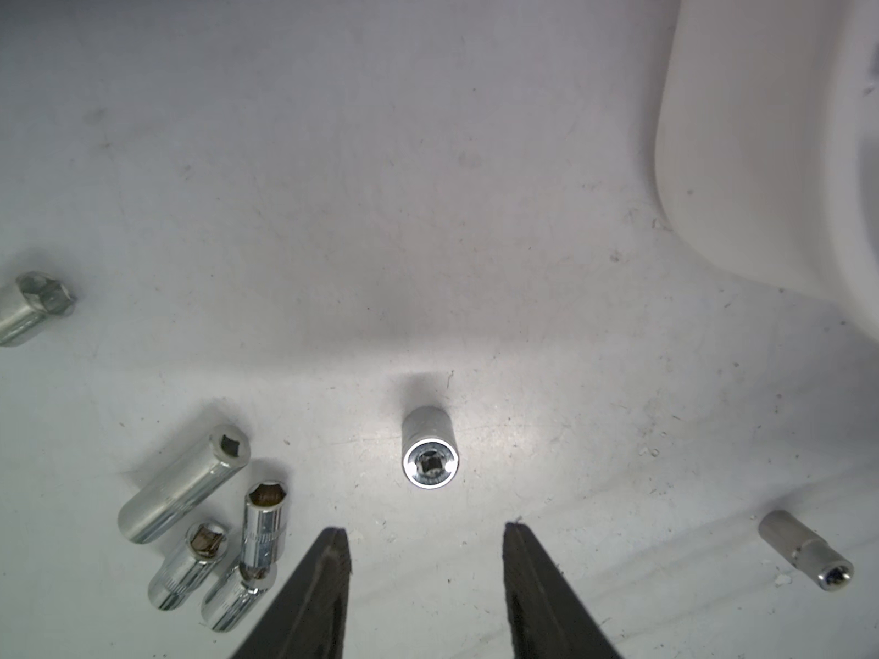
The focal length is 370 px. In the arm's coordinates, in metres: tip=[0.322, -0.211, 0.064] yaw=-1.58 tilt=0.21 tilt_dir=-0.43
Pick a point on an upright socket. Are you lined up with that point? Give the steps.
Upright socket: pixel (429, 457)
Going straight down, the gripper lands at: (403, 465)
Error right in the image ~ 0.009 m
Error up in the image ~ 0.001 m
Image right, in the arm's axes = (cos(yaw), sin(yaw)) = (cos(-1.58), sin(-1.58)) = (-0.009, -1.000)
Image up, in the arm's axes = (-sin(yaw), cos(yaw)) = (1.000, -0.009)
Move = error right * image right + error up * image up = 0.009 * (-0.009, -1.000) + 0.001 * (1.000, -0.009) = (0.001, -0.009) m
Goal = tip + move = (0.322, -0.211) + (0.001, -0.009) = (0.323, -0.220) m
Distance to move = sqrt(0.001**2 + (-0.009)**2) = 0.009 m
Lined up (within 0.02 m)? 0.009 < 0.02, so yes
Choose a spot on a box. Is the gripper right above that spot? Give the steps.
Box: pixel (761, 171)
Going straight down, the gripper lands at: (403, 465)
Error right in the image ~ 0.072 m
Error up in the image ~ 0.083 m
Image right, in the arm's axes = (cos(yaw), sin(yaw)) = (cos(-1.58), sin(-1.58)) = (-0.009, -1.000)
Image up, in the arm's axes = (-sin(yaw), cos(yaw)) = (1.000, -0.009)
Move = error right * image right + error up * image up = 0.072 * (-0.009, -1.000) + 0.083 * (1.000, -0.009) = (0.082, -0.073) m
Goal = tip + move = (0.322, -0.211) + (0.082, -0.073) = (0.404, -0.284) m
Distance to move = sqrt(0.082**2 + (-0.073)**2) = 0.110 m
Lined up (within 0.02 m)? 0.110 >= 0.02, so no
